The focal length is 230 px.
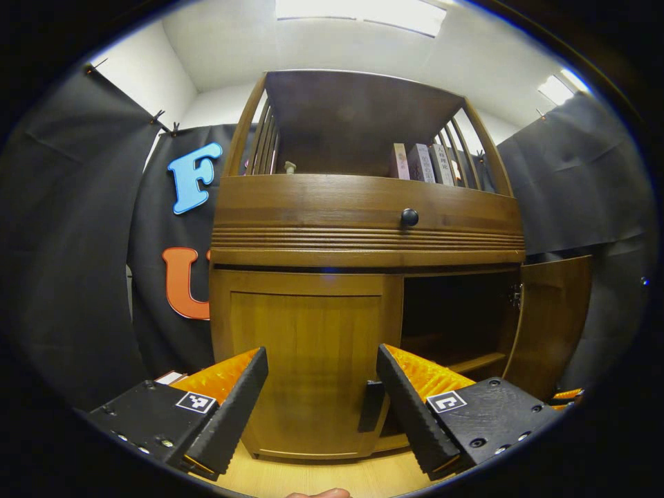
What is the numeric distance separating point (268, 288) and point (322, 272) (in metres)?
0.07

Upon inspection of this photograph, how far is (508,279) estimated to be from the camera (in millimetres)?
334

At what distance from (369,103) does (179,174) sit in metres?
0.76

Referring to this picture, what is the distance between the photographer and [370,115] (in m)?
0.56

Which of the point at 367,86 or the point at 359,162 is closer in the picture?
the point at 367,86

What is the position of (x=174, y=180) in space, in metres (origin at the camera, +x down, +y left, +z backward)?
(-0.317, 0.635, -0.690)

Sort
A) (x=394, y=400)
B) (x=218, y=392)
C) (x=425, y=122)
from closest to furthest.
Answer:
(x=218, y=392)
(x=394, y=400)
(x=425, y=122)

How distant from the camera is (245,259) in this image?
0.26 meters

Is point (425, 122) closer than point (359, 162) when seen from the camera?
Yes

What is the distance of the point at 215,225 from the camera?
10.58 inches

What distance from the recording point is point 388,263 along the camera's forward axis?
0.28 meters

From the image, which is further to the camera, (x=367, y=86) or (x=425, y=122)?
(x=425, y=122)

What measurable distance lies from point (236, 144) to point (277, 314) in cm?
31.6

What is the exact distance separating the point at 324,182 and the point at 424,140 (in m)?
0.60

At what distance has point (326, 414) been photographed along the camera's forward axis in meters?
0.26

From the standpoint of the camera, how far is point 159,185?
0.66m

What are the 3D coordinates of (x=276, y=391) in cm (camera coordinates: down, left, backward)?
(24.0, 8.2, -25.6)

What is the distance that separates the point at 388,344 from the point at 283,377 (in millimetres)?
160

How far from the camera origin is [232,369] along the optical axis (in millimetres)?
103

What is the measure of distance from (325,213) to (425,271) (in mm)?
168

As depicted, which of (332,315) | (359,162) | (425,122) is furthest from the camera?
(359,162)

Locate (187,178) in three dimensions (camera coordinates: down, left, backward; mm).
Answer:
(-320, 573, -700)

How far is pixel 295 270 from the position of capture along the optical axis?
0.898ft
